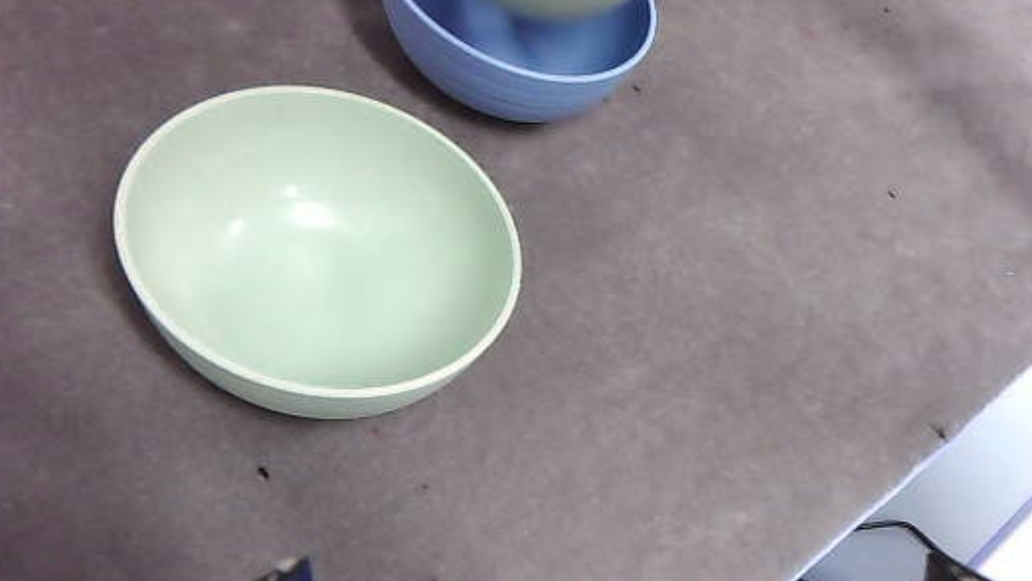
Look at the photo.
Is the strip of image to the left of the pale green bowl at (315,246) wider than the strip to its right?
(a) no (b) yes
(a)
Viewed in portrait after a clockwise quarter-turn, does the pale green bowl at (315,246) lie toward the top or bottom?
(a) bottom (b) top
(b)
